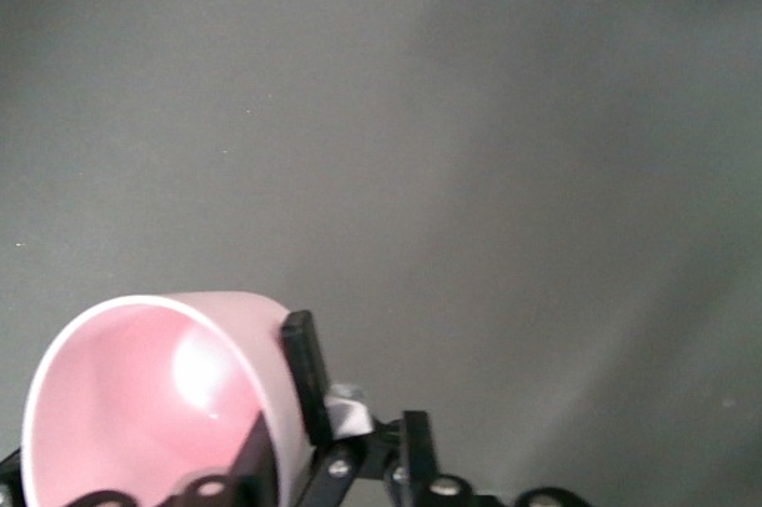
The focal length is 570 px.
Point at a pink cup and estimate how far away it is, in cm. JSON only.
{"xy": [151, 389], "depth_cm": 19.6}
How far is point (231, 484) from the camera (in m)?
0.122
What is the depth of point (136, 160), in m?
0.502
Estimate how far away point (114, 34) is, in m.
0.462
